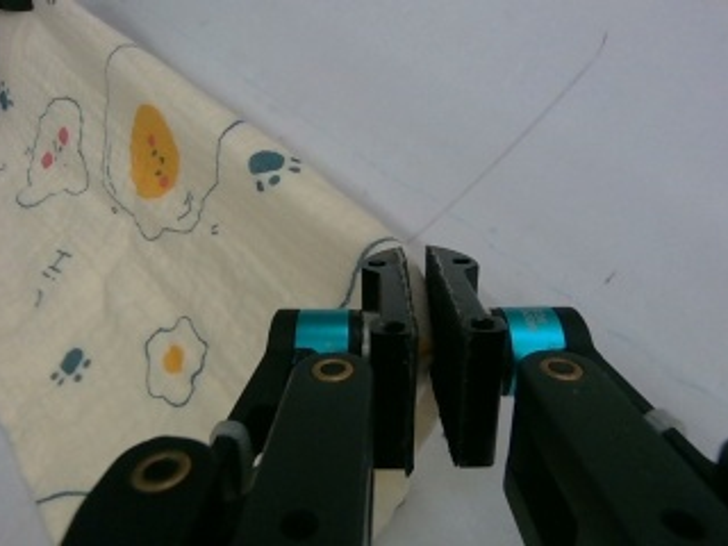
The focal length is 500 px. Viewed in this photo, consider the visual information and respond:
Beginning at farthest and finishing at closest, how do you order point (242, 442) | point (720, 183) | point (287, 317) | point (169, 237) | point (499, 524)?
point (169, 237) > point (720, 183) > point (499, 524) > point (287, 317) > point (242, 442)

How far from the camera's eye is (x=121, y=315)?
18.7 cm

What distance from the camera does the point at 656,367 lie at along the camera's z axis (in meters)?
0.129

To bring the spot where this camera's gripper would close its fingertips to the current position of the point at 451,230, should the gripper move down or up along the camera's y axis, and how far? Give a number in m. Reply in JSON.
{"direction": "up", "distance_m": 0.022}

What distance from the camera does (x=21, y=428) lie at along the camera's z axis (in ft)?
0.580

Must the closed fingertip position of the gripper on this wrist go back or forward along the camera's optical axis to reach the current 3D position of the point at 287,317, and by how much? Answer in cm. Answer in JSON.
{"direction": "back", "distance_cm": 2.5}

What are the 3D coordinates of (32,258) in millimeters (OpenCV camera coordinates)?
(-146, -7, 216)

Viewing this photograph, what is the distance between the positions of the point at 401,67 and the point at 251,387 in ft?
0.552

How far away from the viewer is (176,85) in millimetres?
210

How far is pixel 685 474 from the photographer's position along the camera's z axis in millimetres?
51

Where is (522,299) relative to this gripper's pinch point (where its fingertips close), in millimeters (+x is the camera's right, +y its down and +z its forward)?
(39, -1, 35)

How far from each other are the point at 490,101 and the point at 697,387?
0.383 feet

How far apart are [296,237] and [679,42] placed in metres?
0.149

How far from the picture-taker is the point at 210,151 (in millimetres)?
190

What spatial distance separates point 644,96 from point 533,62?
4.2 centimetres

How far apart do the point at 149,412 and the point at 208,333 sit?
3.2cm

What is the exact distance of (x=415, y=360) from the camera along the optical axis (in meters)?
0.084

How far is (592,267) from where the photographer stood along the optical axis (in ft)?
0.479

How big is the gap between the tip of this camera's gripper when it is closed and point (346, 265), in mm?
39

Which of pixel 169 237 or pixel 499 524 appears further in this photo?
pixel 169 237

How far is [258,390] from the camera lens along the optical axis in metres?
0.076

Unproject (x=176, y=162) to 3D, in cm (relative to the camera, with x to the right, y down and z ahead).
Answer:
(-7.7, -4.5, 20.2)

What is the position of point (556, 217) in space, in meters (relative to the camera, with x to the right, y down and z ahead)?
(0.061, -0.018, 0.156)

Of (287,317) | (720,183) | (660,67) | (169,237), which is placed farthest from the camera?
(169,237)

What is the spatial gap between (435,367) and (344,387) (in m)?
0.035

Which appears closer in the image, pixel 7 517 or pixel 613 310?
pixel 613 310

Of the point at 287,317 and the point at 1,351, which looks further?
the point at 1,351
